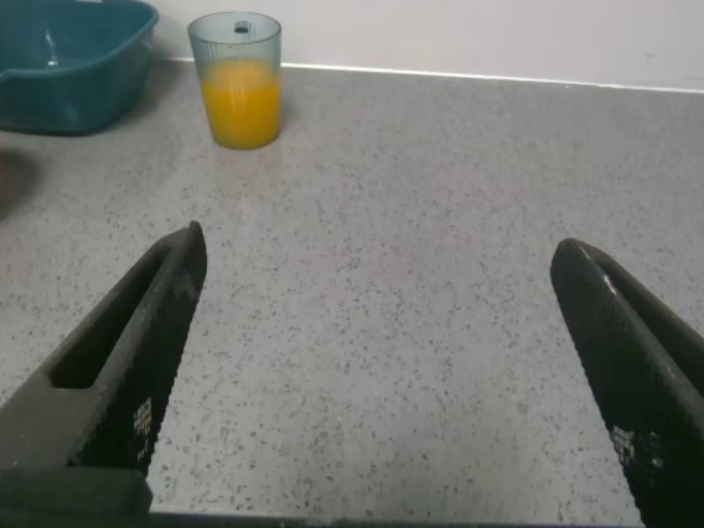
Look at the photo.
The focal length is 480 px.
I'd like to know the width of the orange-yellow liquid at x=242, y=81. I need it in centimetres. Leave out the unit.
7.0

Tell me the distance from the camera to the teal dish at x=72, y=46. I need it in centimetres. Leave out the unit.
57.6

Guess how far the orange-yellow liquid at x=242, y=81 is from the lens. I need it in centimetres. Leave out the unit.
43.2

